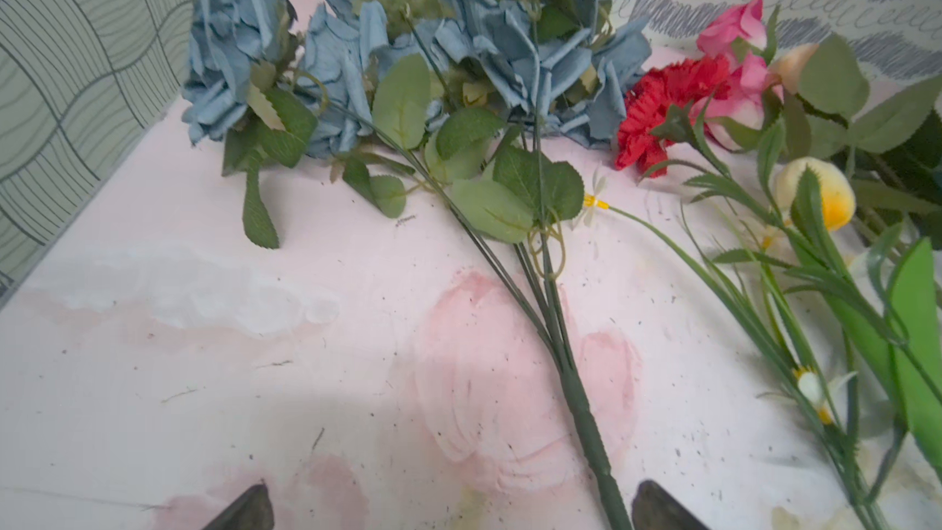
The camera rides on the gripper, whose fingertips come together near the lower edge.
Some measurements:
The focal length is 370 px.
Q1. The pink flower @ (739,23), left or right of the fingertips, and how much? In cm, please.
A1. Maybe 23.2 cm right.

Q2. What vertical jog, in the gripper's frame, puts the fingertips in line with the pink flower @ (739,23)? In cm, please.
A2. The gripper's vertical error to the pink flower @ (739,23), expressed in its own frame, is 13.8 cm up.

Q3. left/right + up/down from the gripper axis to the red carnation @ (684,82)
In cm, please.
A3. It's 13.6 cm right and 9.5 cm up in the gripper's frame.

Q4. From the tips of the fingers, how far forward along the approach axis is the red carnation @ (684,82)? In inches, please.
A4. 7.2 in.

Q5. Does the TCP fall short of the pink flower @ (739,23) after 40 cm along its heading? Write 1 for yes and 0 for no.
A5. 0

